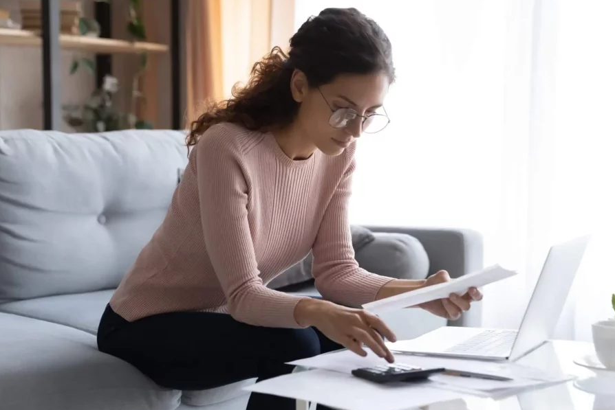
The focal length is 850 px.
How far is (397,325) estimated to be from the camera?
1.98 metres

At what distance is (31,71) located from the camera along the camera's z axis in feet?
10.5

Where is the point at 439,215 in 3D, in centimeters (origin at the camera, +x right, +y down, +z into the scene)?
(46, 4, 299)

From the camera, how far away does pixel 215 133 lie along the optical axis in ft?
4.68

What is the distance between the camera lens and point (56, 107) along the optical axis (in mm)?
2888

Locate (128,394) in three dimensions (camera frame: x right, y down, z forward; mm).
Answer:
(-302, 321, 1440)

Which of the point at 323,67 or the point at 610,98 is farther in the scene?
the point at 610,98

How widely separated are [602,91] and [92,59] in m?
1.97

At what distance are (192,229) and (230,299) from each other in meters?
0.19

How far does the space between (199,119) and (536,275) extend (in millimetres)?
1593

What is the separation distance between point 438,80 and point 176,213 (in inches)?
66.0

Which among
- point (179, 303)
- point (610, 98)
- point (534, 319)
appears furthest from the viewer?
point (610, 98)

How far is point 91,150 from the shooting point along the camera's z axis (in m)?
2.14

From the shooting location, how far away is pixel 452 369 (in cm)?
110

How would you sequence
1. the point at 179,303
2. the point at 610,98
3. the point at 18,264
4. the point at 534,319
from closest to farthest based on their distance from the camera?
the point at 534,319
the point at 179,303
the point at 18,264
the point at 610,98

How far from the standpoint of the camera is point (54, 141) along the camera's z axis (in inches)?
82.5

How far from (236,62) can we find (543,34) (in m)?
1.16

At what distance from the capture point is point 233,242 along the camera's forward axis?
1331mm

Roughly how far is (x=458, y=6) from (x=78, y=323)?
5.73 ft

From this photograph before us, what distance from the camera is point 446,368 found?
1.10 m

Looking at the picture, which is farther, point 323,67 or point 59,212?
point 59,212

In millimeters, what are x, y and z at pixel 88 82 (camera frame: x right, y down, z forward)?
(-880, -492, 3429)

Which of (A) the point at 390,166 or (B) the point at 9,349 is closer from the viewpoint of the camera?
(B) the point at 9,349
